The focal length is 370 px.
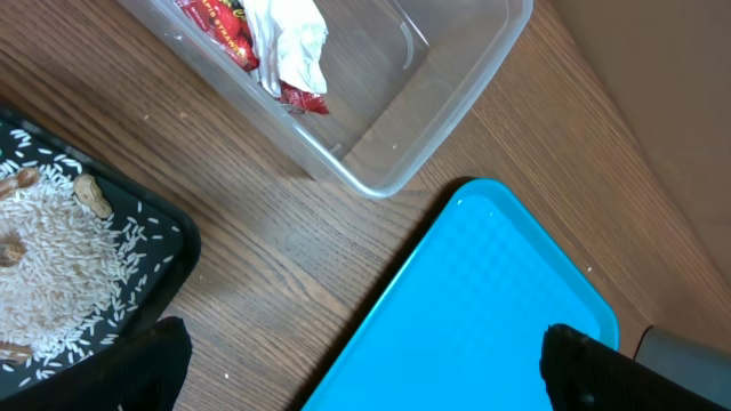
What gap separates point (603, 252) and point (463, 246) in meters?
0.216

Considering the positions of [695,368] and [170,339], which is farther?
[695,368]

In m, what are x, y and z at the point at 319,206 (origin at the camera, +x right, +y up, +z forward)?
(-0.037, 0.000, 0.287)

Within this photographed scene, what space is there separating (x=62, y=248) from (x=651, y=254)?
0.615 meters

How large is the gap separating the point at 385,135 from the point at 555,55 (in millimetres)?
230

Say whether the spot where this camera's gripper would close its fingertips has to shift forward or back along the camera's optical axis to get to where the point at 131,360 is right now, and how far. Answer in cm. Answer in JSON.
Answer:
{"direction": "back", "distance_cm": 2.3}

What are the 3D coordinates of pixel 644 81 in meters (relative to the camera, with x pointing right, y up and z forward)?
(0.300, 0.135, 0.396)

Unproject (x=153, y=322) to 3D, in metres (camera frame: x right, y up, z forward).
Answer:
(-0.136, -0.074, 0.234)

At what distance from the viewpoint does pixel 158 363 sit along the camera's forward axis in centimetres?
8.1

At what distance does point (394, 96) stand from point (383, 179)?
12.8 cm

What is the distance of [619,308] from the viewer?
1.496 feet

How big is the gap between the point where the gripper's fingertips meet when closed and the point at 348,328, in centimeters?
21.5

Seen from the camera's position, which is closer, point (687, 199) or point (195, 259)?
point (195, 259)

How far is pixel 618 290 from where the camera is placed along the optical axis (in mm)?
454

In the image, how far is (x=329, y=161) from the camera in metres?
0.192

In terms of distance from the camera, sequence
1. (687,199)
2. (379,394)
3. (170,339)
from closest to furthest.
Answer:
(170,339), (379,394), (687,199)

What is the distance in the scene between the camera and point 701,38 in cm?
33.2

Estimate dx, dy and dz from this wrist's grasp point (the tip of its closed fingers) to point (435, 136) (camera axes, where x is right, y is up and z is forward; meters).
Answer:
(0.040, 0.074, 0.117)

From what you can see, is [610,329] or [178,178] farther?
[610,329]

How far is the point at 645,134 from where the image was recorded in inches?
17.62

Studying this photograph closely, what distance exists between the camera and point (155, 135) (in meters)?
0.238

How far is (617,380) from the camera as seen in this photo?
0.068m

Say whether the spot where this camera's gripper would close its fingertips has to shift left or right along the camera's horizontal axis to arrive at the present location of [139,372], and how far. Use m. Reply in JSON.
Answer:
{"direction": "left", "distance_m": 0.045}

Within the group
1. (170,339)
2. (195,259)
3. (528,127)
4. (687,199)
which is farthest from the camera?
(687,199)

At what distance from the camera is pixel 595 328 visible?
43.2 centimetres

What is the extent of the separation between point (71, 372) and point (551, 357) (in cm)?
10.1

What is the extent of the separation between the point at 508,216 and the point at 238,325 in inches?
10.34
